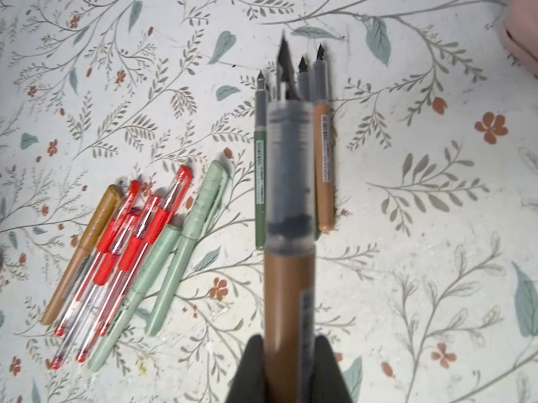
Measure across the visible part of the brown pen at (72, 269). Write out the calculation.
Actual size ~ 14.0 cm
Edges: (42, 324), (118, 187)
Apparent size = sqrt((118 - 42)**2 + (324 - 187)**2) = 157 px
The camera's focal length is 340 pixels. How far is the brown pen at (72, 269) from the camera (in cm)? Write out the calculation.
Depth = focal length * actual size / apparent size = 340 * 14.0 / 157 = 30.3 cm
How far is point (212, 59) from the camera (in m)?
0.289
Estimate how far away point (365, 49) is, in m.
0.236
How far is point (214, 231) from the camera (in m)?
0.263
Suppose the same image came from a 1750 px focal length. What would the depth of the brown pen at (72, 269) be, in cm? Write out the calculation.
Depth = focal length * actual size / apparent size = 1750 * 14.0 / 157 = 156.1 cm
